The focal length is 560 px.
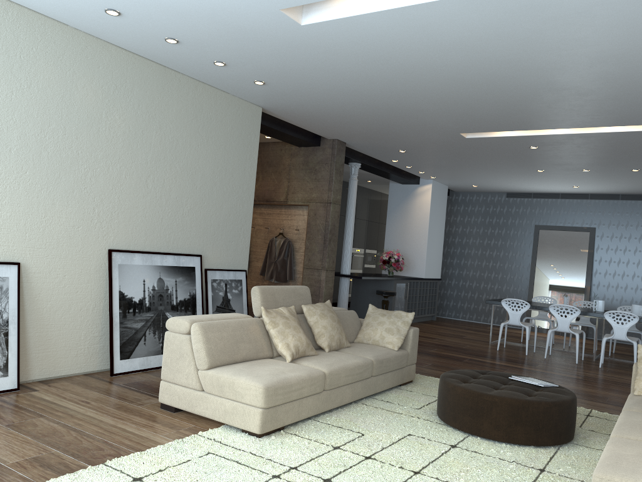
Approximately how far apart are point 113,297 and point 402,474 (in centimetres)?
314

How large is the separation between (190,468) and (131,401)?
55.7 inches

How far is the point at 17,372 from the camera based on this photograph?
4.34m

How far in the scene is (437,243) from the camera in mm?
12044

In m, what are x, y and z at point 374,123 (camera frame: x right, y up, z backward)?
(0.69, 1.52, -7.17)

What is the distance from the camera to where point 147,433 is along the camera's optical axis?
3.62 m

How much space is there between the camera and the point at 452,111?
248 inches

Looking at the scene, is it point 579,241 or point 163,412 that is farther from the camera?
point 579,241

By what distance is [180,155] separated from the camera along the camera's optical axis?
228 inches

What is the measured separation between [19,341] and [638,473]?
4.25 m

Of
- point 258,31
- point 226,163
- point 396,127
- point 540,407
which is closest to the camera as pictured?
point 540,407

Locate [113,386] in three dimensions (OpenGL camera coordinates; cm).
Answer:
(-176, -123, -470)

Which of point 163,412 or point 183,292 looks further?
point 183,292

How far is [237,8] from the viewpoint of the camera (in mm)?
4059

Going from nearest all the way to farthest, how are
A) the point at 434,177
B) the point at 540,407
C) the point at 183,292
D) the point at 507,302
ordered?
the point at 540,407
the point at 183,292
the point at 507,302
the point at 434,177

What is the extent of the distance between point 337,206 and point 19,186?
4.85 m

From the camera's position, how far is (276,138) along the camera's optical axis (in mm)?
8181

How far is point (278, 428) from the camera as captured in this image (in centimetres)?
385

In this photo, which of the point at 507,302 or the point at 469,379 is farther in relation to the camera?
the point at 507,302

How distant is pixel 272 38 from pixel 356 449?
324 centimetres

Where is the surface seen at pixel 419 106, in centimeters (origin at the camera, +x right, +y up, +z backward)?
(110, 150, -621)

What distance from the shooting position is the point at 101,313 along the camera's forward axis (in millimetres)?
5131

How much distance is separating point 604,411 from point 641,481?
3.15 metres
